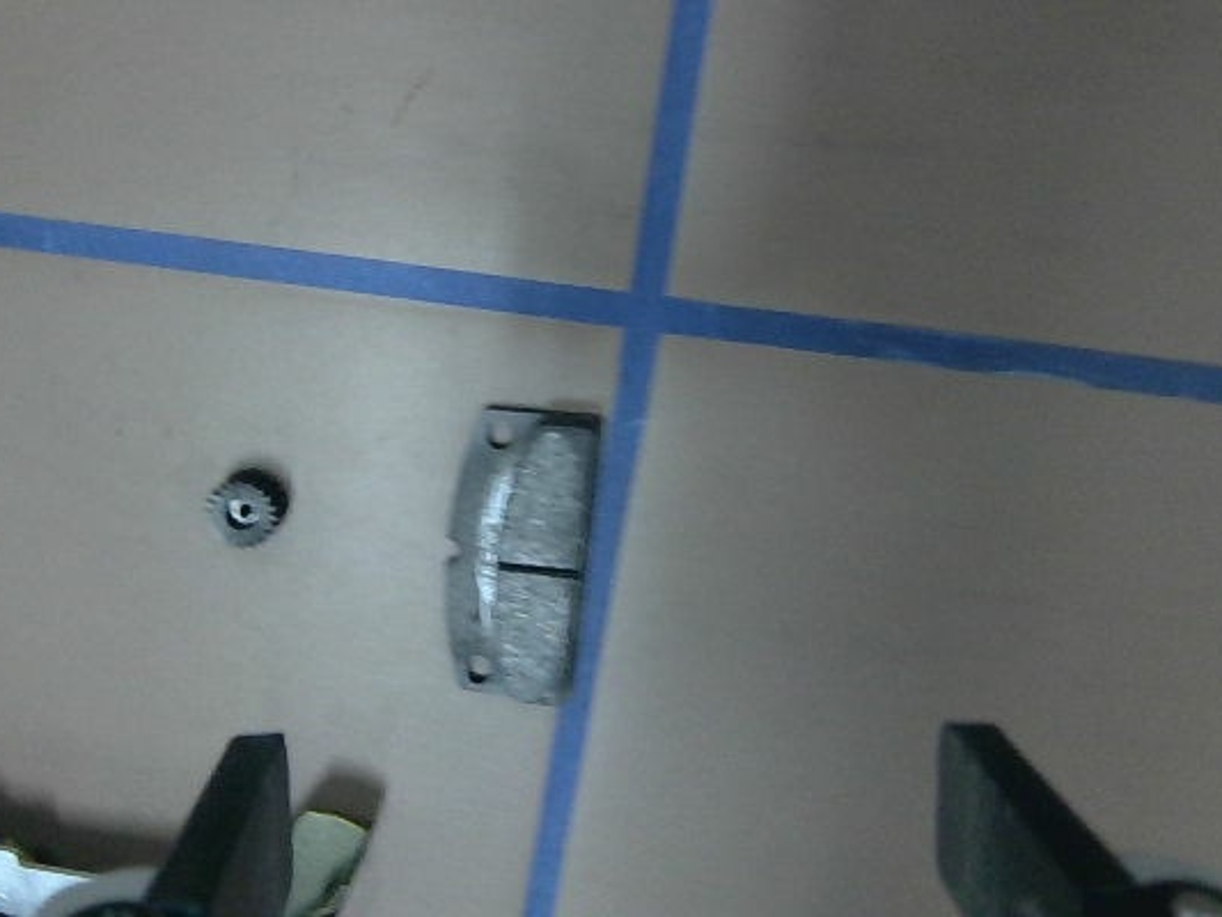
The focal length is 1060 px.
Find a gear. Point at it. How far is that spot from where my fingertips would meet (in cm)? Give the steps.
Where the fingertips would meet: pixel (606, 752), depth ≈ 16.0 cm
Gear: pixel (251, 503), depth ≈ 30.8 cm
Ahead = object depth − fingertip depth = 30.8 − 16.0 = 14.8 cm
Right of the fingertips ≈ -9.1 cm
Down from the fingertips ≈ -1.9 cm
Distance = √(ahead² + right² + down²) = √(14.8² + (-9.1)² + (-1.9)²) = 17.5 cm
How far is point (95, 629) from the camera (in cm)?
33.2
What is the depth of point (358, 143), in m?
0.288
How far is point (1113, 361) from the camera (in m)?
0.283
